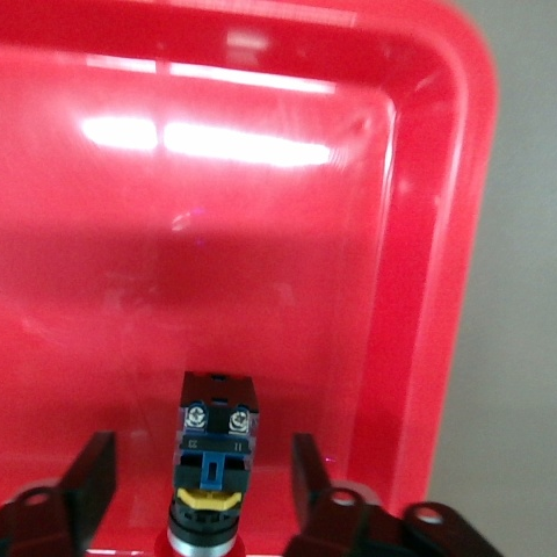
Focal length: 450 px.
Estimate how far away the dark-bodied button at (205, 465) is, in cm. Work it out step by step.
Physical size ~ 2.8 cm
Edges: (174, 462), (251, 470)
Apparent size = sqrt((251 - 174)**2 + (470 - 462)**2) = 77 px
Distance from the camera = focal length * physical size / apparent size = 450 * 2.8 / 77 = 16.4 cm
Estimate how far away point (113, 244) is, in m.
0.181
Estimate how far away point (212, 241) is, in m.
0.184
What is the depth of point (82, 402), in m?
0.193
